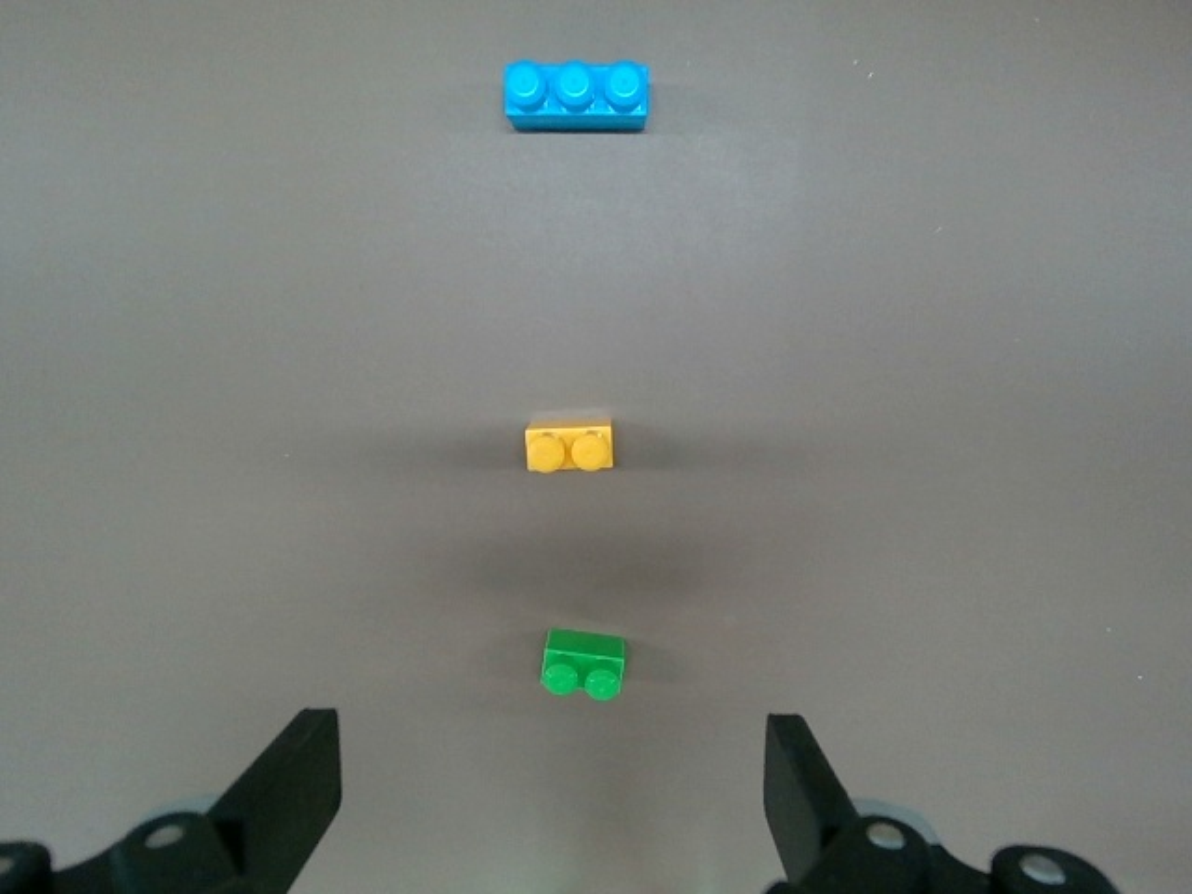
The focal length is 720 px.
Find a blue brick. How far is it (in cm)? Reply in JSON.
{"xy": [568, 94], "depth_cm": 45.5}
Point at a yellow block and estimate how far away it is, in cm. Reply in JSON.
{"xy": [572, 442], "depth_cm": 51.8}
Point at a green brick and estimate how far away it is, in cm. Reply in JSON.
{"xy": [582, 660], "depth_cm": 55.4}
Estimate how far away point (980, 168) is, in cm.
51.4
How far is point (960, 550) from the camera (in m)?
0.58
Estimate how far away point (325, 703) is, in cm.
60.5
